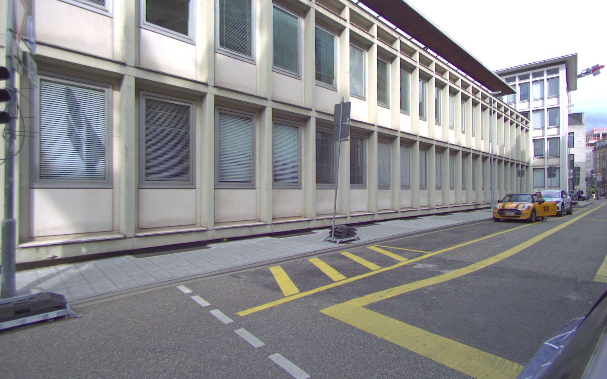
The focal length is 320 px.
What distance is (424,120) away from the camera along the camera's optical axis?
57.4 feet

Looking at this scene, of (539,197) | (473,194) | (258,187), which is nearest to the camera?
(258,187)

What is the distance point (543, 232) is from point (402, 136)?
268 inches

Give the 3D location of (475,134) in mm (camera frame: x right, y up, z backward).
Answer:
(12446, 3825, -23095)

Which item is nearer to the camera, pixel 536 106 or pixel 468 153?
pixel 468 153

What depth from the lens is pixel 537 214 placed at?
1533cm

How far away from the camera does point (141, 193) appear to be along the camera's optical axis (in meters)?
7.47

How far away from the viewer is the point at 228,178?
9127 millimetres

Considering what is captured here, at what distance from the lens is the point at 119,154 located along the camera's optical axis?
7.18 m

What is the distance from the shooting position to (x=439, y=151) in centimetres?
1895

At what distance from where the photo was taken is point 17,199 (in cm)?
571

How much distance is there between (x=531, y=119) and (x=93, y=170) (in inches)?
1582

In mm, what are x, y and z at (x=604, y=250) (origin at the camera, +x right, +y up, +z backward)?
(7203, -1416, -7725)

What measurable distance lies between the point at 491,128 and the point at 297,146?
2181cm

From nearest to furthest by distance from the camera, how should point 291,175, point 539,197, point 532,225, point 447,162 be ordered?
point 291,175 → point 532,225 → point 539,197 → point 447,162

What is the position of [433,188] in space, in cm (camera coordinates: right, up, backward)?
(726, 7, -1785)

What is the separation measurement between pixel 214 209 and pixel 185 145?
1.97 metres

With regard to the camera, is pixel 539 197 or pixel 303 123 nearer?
pixel 303 123

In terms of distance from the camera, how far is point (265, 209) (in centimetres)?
972

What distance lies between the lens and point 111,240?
22.1ft

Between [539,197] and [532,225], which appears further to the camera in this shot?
[539,197]

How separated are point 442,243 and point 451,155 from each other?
39.2 ft

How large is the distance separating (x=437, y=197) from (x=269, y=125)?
483 inches
